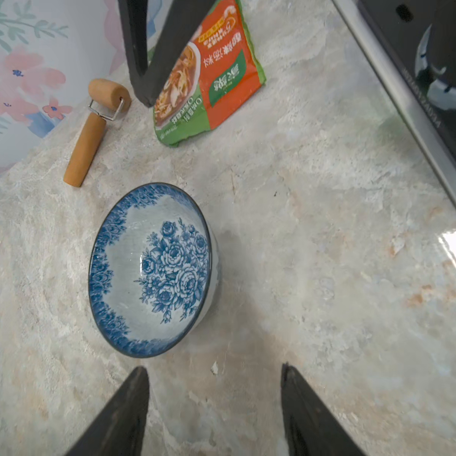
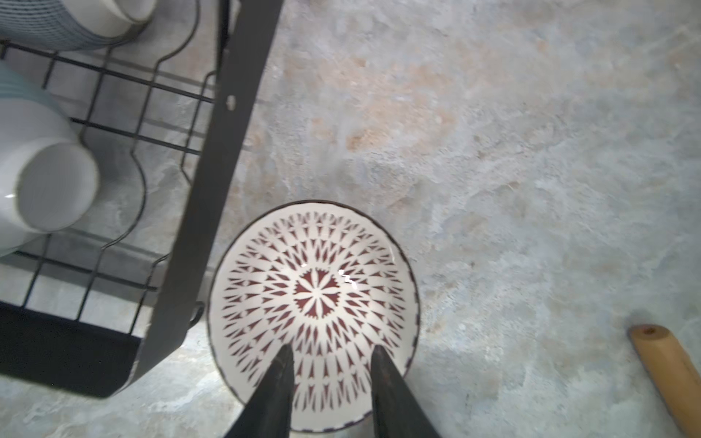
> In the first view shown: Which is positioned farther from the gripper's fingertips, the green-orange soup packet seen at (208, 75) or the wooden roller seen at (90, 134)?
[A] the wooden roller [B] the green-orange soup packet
[A]
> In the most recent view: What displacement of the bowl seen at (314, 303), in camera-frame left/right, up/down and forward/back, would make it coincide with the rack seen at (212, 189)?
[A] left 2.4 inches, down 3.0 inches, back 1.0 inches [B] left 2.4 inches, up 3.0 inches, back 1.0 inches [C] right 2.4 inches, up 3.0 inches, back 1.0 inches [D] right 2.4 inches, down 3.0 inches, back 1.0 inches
[B]
